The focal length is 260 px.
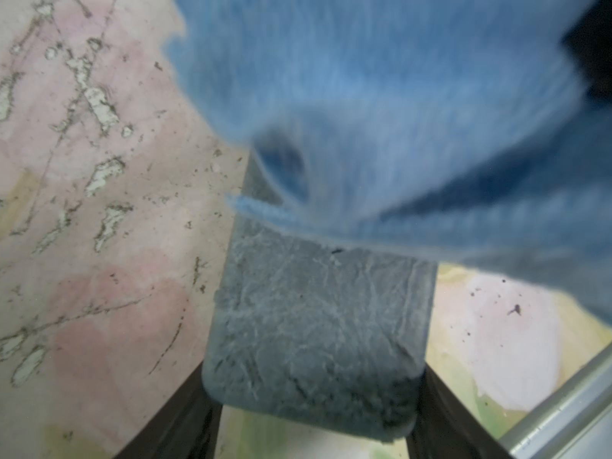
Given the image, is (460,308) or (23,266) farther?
(460,308)

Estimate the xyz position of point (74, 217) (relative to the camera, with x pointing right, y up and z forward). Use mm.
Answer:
(-93, 5, 105)

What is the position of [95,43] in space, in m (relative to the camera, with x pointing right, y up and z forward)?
(-0.088, 0.073, 0.108)

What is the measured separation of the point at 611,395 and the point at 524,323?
0.209 ft

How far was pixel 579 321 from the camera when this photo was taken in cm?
13.5

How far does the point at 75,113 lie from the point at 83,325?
0.264 feet

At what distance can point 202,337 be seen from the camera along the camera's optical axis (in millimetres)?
110

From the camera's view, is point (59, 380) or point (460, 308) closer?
point (59, 380)

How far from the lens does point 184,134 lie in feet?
0.367

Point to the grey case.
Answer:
(318, 326)

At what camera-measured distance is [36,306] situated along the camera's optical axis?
10.2cm

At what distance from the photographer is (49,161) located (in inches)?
4.11

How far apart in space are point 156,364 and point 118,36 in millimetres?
130

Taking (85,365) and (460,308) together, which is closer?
(85,365)

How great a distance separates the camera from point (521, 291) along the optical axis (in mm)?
130

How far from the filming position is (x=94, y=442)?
0.338 ft

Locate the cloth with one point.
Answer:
(405,119)

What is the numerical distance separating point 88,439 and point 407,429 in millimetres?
119

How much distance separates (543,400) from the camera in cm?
13.0
